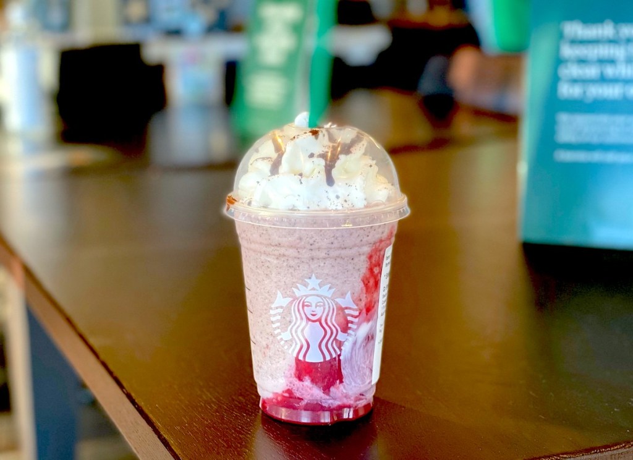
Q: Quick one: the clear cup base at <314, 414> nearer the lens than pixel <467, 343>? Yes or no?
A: yes
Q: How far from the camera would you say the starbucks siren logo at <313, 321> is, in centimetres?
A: about 62.9 centimeters
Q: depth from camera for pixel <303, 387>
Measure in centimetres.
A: about 64.0 centimeters
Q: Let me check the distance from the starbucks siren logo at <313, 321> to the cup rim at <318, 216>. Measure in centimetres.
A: about 5.9 centimeters
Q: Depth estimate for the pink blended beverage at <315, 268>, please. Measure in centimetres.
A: about 62.6 centimeters
